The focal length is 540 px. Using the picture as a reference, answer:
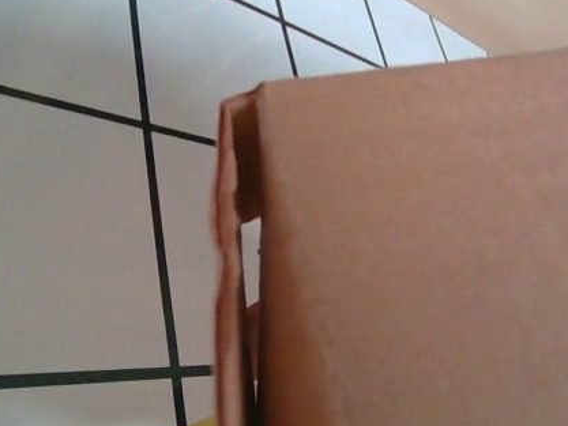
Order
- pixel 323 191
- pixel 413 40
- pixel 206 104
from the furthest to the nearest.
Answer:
1. pixel 413 40
2. pixel 206 104
3. pixel 323 191

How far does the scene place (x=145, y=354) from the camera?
17.5 cm

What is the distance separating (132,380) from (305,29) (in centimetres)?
24.6

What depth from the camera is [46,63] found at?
0.656 feet

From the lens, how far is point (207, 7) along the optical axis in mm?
282

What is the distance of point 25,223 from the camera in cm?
16.7

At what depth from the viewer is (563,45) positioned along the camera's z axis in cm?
62.4

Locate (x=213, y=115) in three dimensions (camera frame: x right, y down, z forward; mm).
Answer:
(-33, -45, 249)

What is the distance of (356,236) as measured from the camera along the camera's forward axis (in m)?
0.066

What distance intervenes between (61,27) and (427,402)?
0.688 ft

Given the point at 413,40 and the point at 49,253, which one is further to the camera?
the point at 413,40

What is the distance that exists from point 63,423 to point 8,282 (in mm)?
45

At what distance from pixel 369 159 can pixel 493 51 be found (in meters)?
0.566

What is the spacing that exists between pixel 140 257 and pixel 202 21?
0.460 ft

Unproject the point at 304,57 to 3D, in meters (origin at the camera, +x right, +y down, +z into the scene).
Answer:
(0.012, -0.091, 0.324)

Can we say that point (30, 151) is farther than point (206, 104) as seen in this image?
No

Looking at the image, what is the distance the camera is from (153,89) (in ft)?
0.757

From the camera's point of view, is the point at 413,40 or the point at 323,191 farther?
the point at 413,40

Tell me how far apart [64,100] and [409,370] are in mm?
181

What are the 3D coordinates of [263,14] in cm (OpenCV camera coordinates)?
(-1.2, -11.3, 31.4)

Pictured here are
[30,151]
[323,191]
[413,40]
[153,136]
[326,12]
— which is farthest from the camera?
[413,40]

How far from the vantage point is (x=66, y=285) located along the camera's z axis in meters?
0.167

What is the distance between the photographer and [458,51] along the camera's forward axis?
0.505 meters
